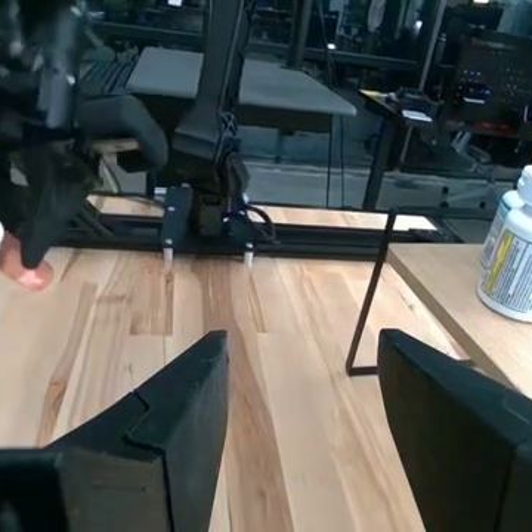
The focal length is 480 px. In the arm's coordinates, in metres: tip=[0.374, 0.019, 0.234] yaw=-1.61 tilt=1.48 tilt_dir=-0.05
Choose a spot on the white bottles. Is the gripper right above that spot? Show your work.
White bottles: at (531, 243)
Spot straight below the gripper: below the picture
Gap right in the picture ≈ 0.159 m
Gap up in the picture ≈ 0.183 m
Picture right, in the arm's axes = (cos(yaw), sin(yaw)) = (cos(-1.61), sin(-1.61)) = (-0.039, -0.999)
Picture up, in the arm's axes = (-sin(yaw), cos(yaw)) = (0.999, -0.039)
Move = gap right × picture right + gap up × picture up = 0.159 × (-0.039, -0.999) + 0.183 × (0.999, -0.039) = (0.177, -0.166) m
Goal = tip + move = (0.374, 0.019) + (0.177, -0.166) = (0.551, -0.147) m
Distance to move = √(0.177² + (-0.166)²) = 0.243 m
Lined up (within 0.02 m)? 0.243 ≥ 0.02, so no
